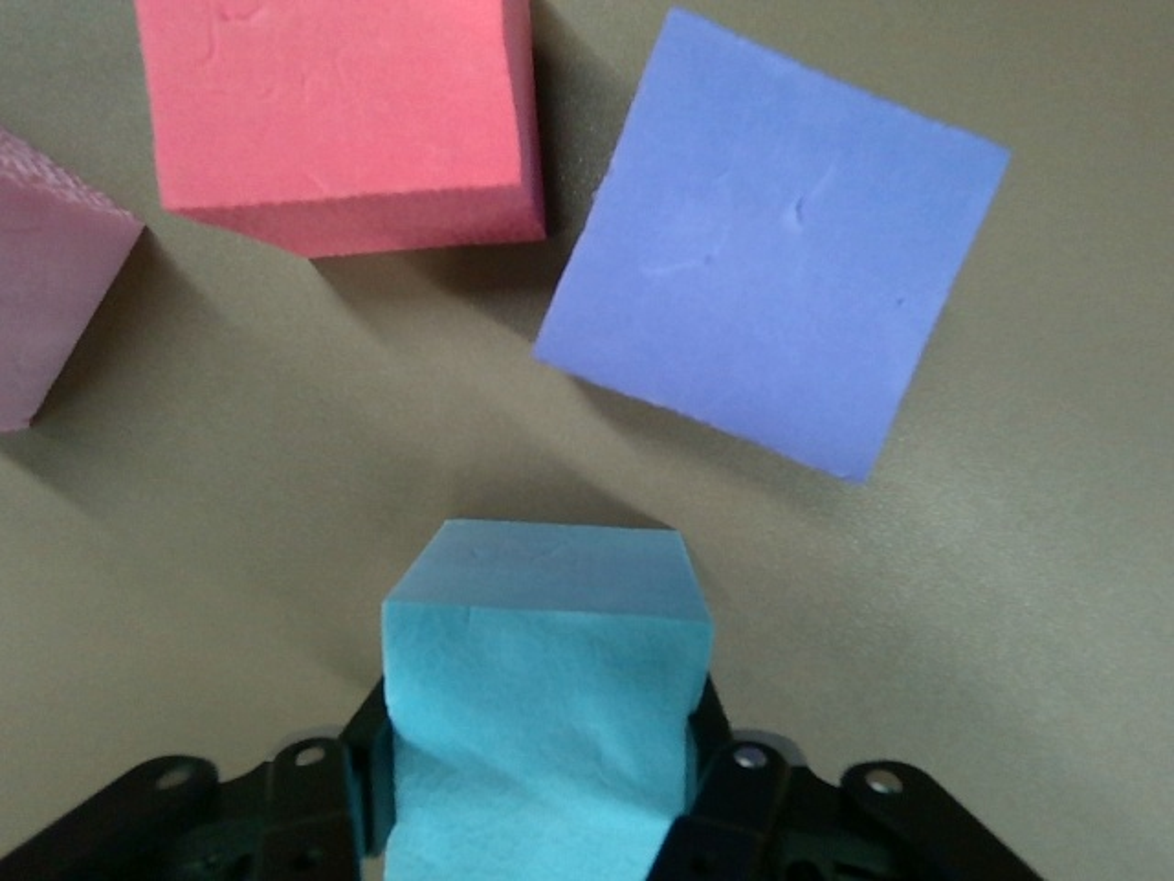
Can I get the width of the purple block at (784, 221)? 58 millimeters
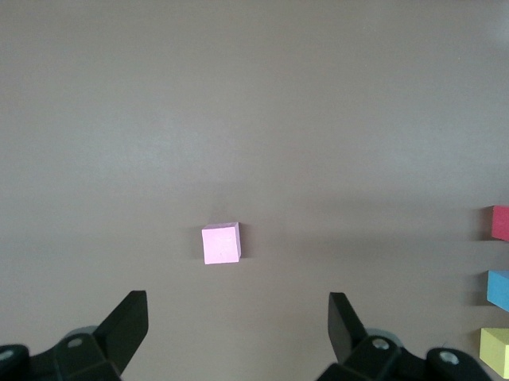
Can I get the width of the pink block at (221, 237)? 63 millimeters
